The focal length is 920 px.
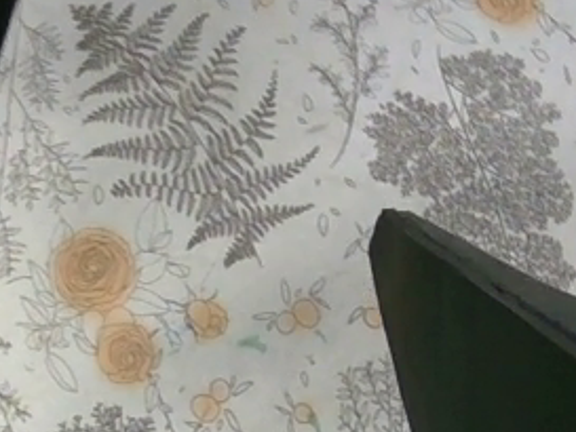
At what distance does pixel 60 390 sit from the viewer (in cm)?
40.9

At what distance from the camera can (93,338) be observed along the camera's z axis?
415 mm

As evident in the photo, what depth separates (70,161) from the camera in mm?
433

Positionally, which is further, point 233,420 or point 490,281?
point 233,420

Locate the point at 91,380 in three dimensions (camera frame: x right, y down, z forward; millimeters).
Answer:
(-89, 74, 411)

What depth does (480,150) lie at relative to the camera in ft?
1.451

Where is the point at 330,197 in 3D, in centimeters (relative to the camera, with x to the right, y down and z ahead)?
(1.7, -1.0, 43.4)

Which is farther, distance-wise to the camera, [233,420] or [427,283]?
[233,420]

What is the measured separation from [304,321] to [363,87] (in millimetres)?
115

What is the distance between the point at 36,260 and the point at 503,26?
0.819 feet

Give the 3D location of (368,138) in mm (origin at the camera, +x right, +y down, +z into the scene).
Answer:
(36, -37, 442)

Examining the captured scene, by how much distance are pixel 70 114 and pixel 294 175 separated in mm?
113

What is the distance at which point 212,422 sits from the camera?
1.342 ft

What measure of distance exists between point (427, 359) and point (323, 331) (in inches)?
11.40

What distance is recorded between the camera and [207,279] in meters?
0.423

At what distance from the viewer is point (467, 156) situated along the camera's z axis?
0.441m

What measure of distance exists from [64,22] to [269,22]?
104 millimetres

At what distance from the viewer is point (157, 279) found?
0.422 metres

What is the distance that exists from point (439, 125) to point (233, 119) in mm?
96

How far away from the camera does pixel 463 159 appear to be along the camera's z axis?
1.446 ft
